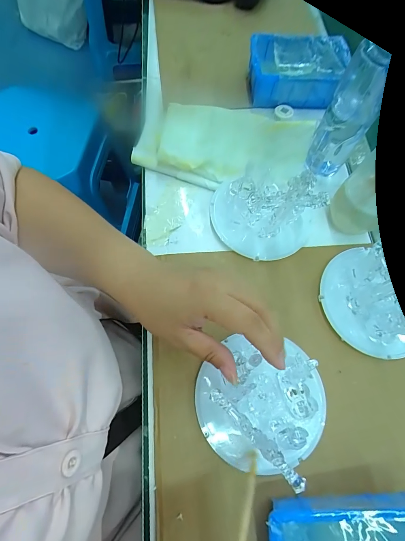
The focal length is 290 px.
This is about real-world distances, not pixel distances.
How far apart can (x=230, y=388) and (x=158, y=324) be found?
4.32 inches

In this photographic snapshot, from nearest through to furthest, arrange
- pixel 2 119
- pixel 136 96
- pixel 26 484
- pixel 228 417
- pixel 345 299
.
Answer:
pixel 26 484 < pixel 228 417 < pixel 345 299 < pixel 2 119 < pixel 136 96

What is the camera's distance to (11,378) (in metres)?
0.163

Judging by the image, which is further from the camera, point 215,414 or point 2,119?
point 2,119

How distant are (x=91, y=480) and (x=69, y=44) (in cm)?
236.1

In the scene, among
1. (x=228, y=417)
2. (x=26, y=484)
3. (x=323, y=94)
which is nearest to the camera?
(x=26, y=484)

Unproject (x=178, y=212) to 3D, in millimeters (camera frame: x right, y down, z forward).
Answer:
(-31, -76, 380)

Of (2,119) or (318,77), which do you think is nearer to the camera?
(318,77)

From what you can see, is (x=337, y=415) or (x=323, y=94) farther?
(x=323, y=94)

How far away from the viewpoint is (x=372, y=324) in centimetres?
32.0

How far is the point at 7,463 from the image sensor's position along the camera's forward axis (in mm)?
163

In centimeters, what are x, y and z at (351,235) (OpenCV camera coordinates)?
(19.6, -4.6, 37.8)

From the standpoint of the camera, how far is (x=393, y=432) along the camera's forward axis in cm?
29.1

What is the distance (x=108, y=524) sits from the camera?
0.971ft

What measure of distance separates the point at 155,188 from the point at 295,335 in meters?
0.257

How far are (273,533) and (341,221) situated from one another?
332 mm

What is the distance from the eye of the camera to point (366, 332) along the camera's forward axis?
32.0 centimetres

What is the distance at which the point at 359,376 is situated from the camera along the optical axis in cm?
31.1

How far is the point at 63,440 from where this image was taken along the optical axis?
19.1 cm

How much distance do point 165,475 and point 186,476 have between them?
0.067ft

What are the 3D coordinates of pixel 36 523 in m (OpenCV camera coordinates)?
(-0.094, 0.143, 0.163)

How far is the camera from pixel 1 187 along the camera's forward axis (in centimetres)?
25.9

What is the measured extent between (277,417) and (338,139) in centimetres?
32.5
